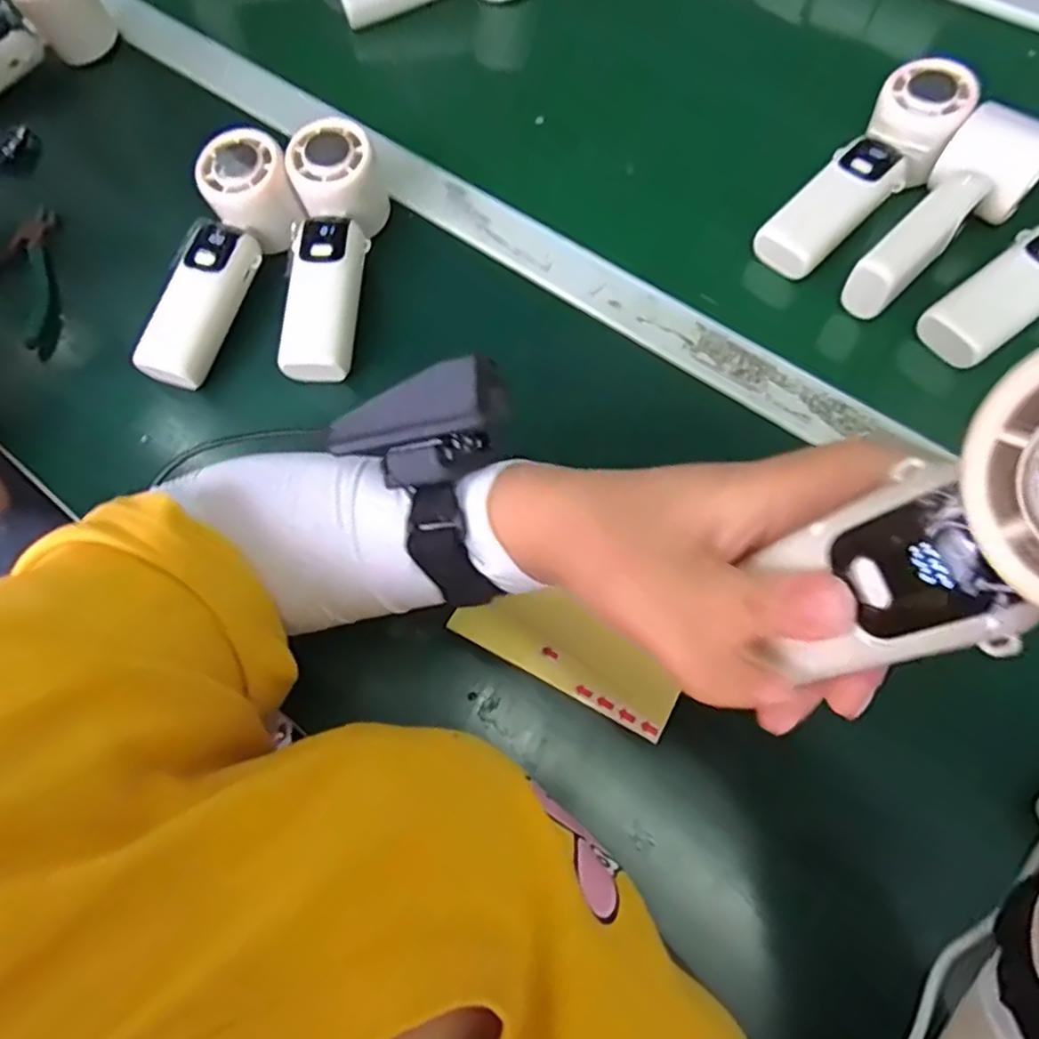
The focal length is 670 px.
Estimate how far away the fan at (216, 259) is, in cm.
43.2
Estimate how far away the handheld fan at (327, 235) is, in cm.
44.1
